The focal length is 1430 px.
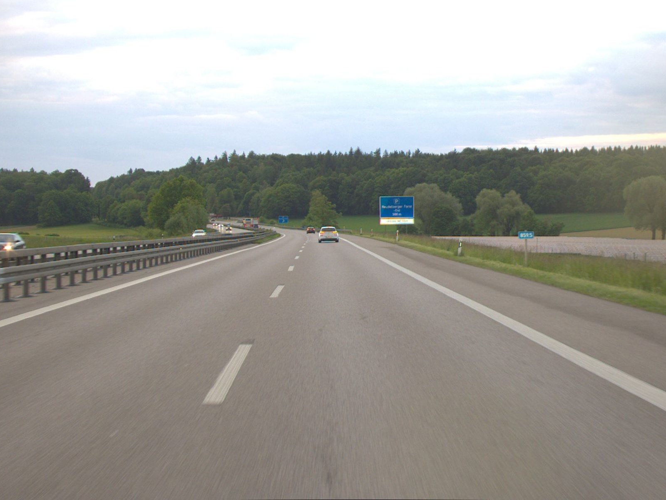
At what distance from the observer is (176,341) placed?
759 inches

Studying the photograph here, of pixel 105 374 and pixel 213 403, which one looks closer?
pixel 213 403

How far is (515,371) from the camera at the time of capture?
15330mm

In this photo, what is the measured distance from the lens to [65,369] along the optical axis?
15.6 m

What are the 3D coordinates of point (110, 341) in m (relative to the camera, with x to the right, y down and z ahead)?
(-2.96, 1.21, 19.06)

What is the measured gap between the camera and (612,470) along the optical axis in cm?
916

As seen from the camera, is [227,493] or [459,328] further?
[459,328]

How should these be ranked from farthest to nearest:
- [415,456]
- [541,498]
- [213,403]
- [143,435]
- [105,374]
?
[105,374]
[213,403]
[143,435]
[415,456]
[541,498]

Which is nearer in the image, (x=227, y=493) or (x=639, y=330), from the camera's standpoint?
(x=227, y=493)

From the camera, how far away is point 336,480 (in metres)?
8.80

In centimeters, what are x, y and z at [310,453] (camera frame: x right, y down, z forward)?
(-15, 139, 983)

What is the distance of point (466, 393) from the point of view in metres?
13.4

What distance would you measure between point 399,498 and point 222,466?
1.52 meters

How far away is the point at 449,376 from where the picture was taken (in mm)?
14899

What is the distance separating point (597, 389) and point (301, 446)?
4435 mm

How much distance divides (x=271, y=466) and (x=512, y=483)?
1645 mm

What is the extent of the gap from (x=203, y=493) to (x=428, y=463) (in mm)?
1699

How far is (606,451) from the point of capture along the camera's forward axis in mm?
9944

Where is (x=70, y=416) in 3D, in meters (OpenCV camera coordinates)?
(-2.17, 1.36, 11.80)

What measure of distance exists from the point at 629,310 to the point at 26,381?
48.8ft

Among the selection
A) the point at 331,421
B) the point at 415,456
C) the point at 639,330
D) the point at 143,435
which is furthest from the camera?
the point at 639,330

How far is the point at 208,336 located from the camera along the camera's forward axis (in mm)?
20096

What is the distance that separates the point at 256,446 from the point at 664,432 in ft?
10.4
